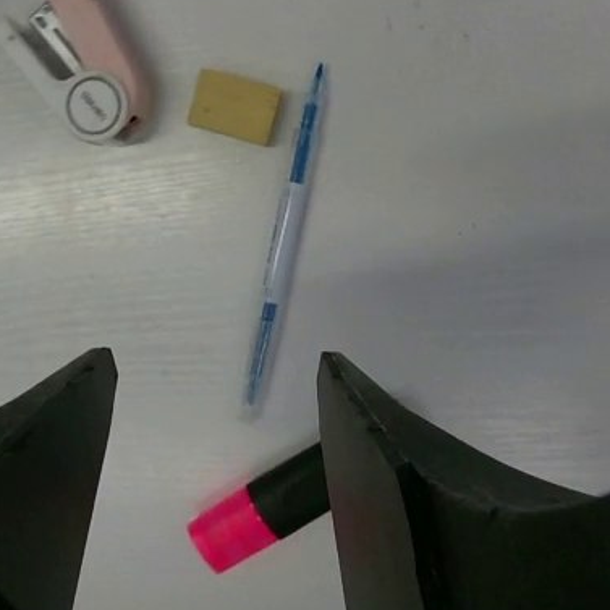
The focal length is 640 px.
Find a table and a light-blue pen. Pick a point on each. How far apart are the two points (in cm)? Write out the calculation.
Table: pixel (547, 144), depth ≈ 23.7 cm
Light-blue pen: pixel (285, 233), depth ≈ 25.3 cm
Offset in the image plane ≈ 10.3 cm
Depth offset = 25.3 - 23.7 = 1.6 cm
Total distance = √(offset in the image plane² + depth offset²) = √(10.3² + 1.6²) = 10.4 cm
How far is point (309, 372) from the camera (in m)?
0.263
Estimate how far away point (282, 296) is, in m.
0.259
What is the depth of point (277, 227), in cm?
25.4
